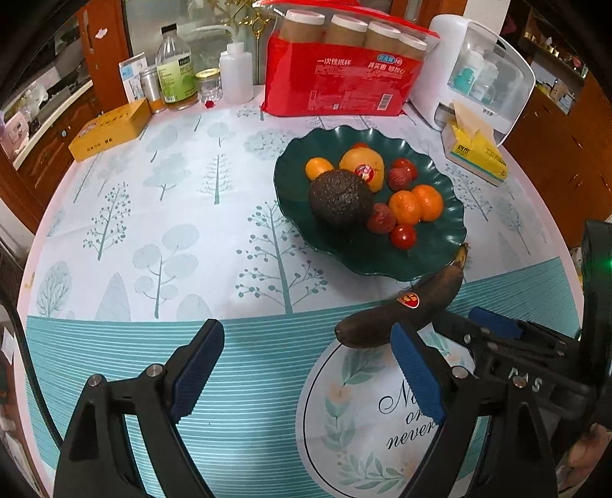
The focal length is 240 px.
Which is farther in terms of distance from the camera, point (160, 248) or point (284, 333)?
point (160, 248)

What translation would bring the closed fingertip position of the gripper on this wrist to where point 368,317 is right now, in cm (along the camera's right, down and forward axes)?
(4.8, 0.8, 3.7)

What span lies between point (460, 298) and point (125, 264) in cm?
37.5

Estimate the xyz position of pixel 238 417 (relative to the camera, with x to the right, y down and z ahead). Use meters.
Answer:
(-0.053, 0.128, 0.155)

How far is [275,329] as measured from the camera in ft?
0.64

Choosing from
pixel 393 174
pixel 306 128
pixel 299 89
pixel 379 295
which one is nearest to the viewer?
pixel 379 295

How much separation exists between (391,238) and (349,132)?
0.590 feet

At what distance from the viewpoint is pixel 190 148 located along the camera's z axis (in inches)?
11.68

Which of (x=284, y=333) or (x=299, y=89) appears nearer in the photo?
(x=284, y=333)

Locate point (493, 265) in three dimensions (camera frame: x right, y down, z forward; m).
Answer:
(0.260, 0.008, 0.247)

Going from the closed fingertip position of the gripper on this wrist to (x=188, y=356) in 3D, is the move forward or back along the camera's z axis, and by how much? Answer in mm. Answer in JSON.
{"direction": "back", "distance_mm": 52}

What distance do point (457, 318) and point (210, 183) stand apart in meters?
0.29

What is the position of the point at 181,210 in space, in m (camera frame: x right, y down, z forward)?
(-0.142, -0.056, 0.242)

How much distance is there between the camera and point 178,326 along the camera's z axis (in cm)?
18.4

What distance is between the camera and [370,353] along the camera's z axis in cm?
19.0

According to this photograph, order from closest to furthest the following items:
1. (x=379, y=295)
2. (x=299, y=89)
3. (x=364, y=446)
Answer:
(x=364, y=446) < (x=379, y=295) < (x=299, y=89)

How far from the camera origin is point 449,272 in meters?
0.19

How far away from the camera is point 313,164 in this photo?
0.25m

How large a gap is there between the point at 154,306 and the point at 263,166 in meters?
0.21

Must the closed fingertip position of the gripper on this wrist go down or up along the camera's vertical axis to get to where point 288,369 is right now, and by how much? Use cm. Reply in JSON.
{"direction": "down", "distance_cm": 5.6}

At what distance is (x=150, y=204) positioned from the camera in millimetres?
243

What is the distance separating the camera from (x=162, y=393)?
61 mm

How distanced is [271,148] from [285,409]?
1.027 ft

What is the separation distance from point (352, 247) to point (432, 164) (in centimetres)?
19.8

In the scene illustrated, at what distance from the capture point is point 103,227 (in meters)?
0.22

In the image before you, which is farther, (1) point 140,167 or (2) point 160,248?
(1) point 140,167

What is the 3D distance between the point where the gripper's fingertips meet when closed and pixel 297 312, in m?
0.07
